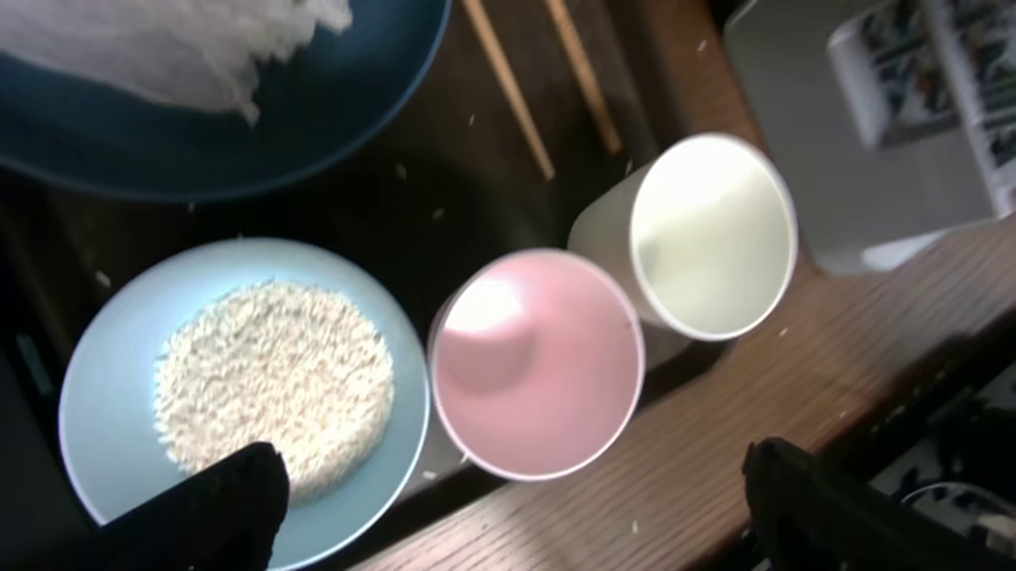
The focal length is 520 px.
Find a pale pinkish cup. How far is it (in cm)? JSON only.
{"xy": [559, 390], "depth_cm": 20.3}
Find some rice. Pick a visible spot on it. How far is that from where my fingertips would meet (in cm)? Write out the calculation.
Where the fingertips would meet: pixel (506, 468), depth ≈ 9.5 cm
Rice: pixel (273, 373), depth ≈ 21.3 cm
Forward = object depth - fingertip depth = 21.3 - 9.5 = 11.8 cm
Right of the fingertips ≈ -9.8 cm
Down from the fingertips ≈ 0.3 cm
Distance = √(forward² + right² + down²) = √(11.8² + (-9.8)² + 0.3²) = 15.3 cm
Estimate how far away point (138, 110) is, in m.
0.206
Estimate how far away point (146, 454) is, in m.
0.195
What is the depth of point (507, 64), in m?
0.258
